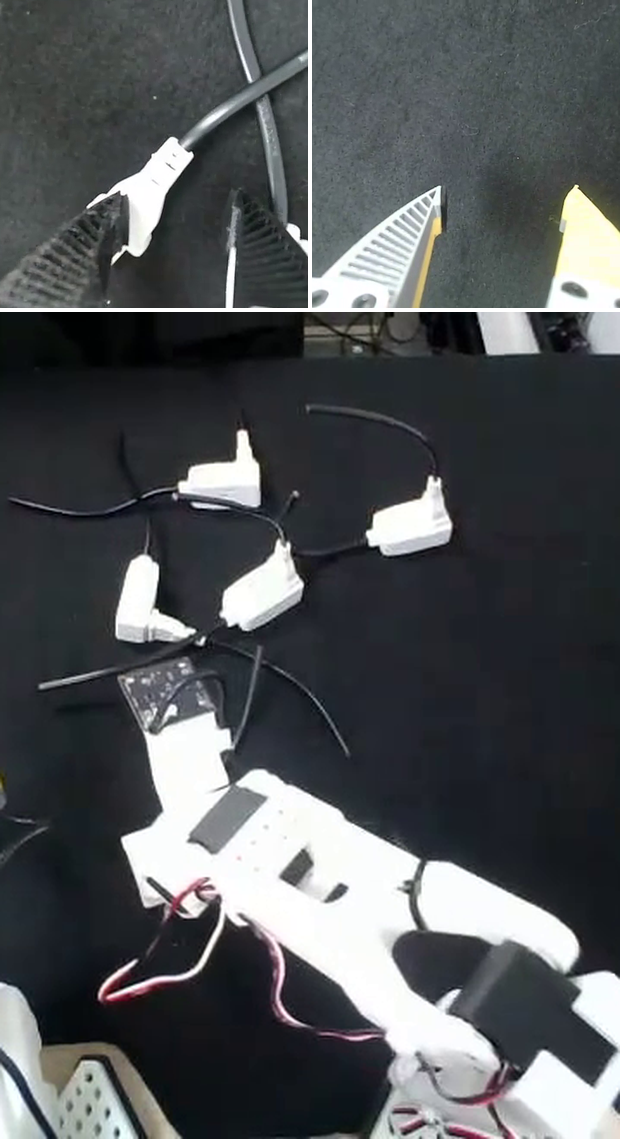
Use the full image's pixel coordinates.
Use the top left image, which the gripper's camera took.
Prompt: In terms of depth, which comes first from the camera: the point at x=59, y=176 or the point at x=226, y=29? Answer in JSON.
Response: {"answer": "point at x=226, y=29"}

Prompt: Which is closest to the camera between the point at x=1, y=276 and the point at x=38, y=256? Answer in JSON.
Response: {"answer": "point at x=38, y=256"}

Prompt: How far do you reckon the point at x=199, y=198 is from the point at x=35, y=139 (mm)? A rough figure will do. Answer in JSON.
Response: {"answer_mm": 60}

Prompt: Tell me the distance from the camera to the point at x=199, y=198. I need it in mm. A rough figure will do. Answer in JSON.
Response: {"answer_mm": 125}

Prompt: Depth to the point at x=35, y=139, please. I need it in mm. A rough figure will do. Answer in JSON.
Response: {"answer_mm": 132}

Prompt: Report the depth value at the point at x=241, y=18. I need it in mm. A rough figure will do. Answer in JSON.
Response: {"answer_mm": 111}

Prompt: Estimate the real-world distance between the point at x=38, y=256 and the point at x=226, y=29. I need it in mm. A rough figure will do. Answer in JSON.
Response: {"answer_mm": 83}

